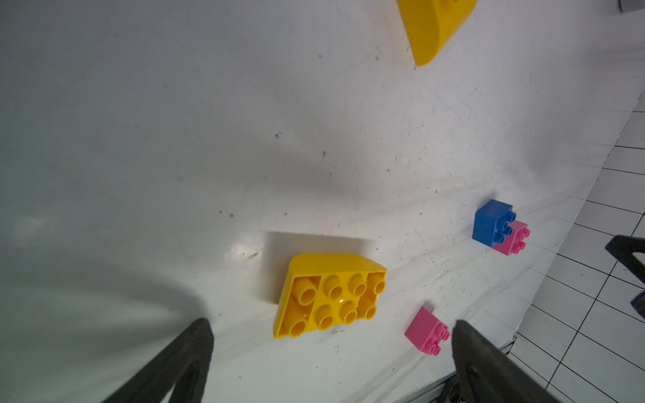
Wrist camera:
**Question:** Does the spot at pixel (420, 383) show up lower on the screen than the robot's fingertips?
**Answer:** Yes.

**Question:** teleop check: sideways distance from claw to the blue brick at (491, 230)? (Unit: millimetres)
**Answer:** Right 152 mm.

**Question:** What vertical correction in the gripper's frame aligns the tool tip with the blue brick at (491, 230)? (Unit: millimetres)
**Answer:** Down 33 mm.

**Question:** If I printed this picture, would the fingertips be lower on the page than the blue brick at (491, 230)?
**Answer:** Yes.

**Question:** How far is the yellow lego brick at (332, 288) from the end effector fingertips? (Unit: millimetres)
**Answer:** 26 mm.

